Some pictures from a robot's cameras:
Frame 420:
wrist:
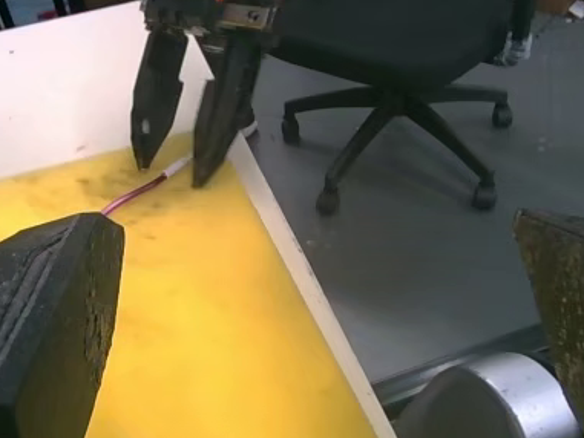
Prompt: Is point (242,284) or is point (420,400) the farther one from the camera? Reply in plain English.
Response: Point (420,400) is deeper.

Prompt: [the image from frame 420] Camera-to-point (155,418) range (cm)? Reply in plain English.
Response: Roughly 21.0 cm.

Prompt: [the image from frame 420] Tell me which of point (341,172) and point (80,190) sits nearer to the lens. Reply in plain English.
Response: I'd say point (80,190).

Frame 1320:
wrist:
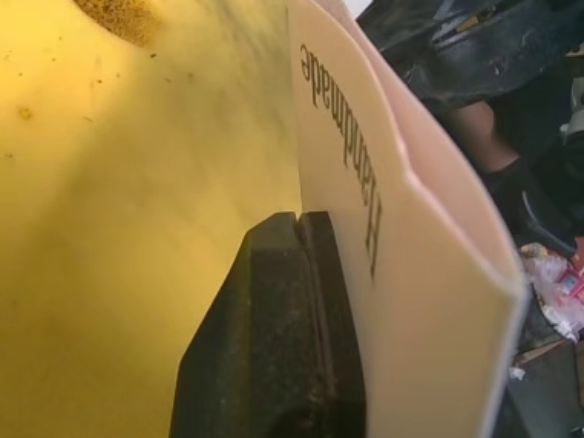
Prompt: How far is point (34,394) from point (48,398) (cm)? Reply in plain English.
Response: Close to 0.3 cm.

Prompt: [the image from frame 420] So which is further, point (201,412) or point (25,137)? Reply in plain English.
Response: Point (25,137) is deeper.

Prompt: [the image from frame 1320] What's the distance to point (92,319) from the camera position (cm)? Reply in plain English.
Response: That's 13.6 cm.

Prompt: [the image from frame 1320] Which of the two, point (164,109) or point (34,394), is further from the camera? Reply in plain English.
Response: My answer is point (164,109).

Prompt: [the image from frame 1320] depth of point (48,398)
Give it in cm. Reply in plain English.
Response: It's roughly 12.0 cm from the lens.

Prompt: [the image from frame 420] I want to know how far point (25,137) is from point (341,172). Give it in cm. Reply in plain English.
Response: Close to 107.4 cm.

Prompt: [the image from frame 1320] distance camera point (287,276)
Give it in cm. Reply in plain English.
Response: Its depth is about 7.1 cm.

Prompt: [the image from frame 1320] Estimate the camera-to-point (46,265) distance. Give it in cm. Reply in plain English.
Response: It's roughly 13.4 cm from the lens.

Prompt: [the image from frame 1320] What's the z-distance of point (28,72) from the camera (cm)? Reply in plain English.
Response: Roughly 15.7 cm.

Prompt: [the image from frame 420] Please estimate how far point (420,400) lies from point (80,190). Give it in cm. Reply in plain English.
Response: Close to 22.5 cm.

